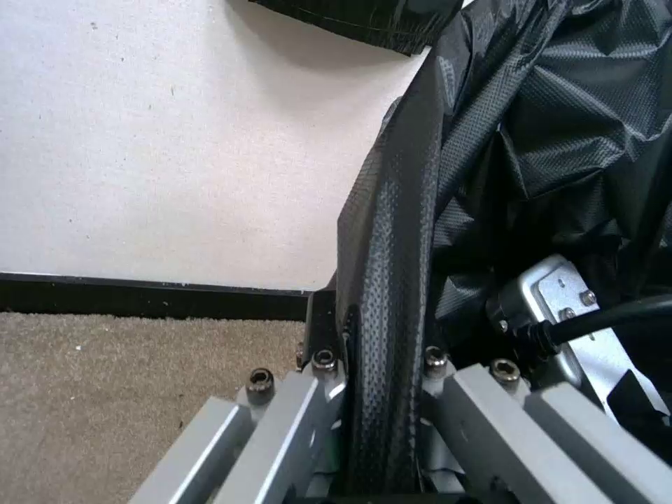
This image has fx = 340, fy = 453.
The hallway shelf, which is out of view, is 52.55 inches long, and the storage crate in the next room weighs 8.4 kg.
Need depth of the surface at [241, 211] from the camera. (Unit: cm)
around 50.8 cm
Quick one: the surface at [398, 69] or the surface at [439, 369], which is farther out from the camera?
the surface at [398, 69]
For this image, determine the depth of the surface at [230, 163]. (Unit: cm)
around 46.6 cm
which one is more distant the surface at [71, 103] or the trash bag at [560, 118]
the surface at [71, 103]
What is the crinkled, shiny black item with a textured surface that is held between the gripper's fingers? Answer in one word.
Bag
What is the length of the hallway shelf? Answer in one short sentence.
The hallway shelf is 52.55 inches long.
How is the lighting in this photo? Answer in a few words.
Bright enough to see clearly
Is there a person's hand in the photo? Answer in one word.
No
